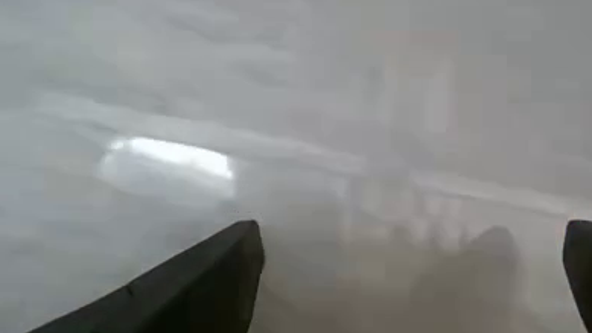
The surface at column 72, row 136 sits 123 mm from the camera.
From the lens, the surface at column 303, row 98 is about 127 mm away.
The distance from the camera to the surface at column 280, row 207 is 122 mm.
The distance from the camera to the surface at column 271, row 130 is 125 mm.
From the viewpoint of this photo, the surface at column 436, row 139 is 127 mm away.
